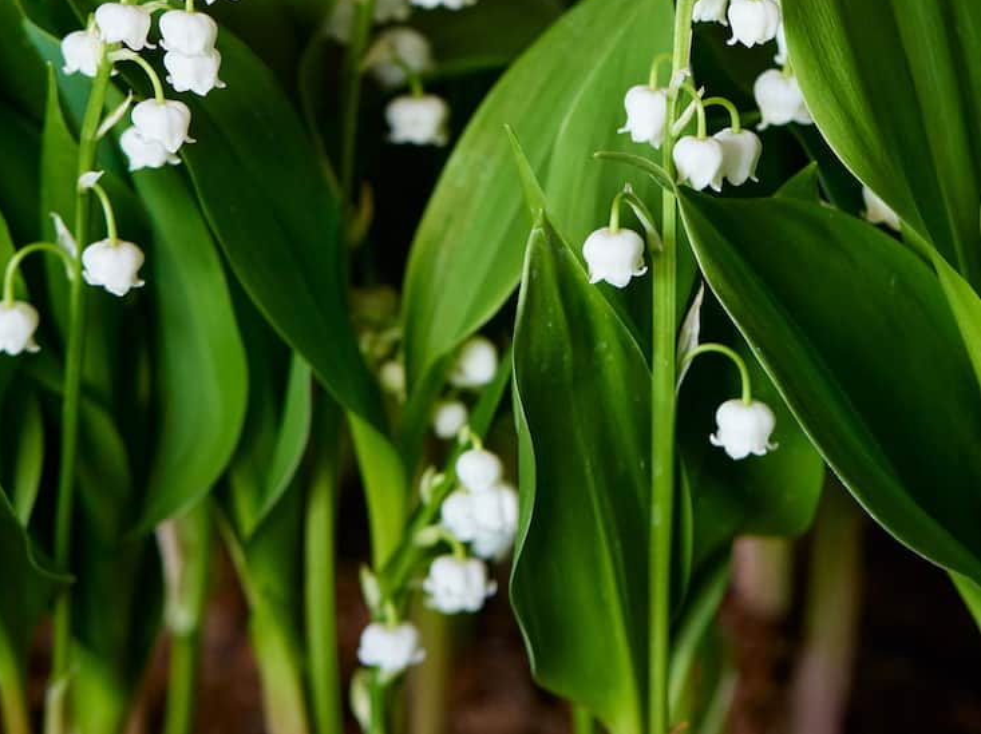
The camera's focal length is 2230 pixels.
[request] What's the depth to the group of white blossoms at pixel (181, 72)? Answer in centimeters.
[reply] 27.4 cm
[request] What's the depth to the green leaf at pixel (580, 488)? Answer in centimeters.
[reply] 29.4 cm
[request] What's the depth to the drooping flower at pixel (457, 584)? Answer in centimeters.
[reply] 31.5 cm
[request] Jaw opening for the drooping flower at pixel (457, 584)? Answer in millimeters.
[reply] 10 mm
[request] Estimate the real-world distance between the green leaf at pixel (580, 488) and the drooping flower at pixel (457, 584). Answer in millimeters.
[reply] 31 mm
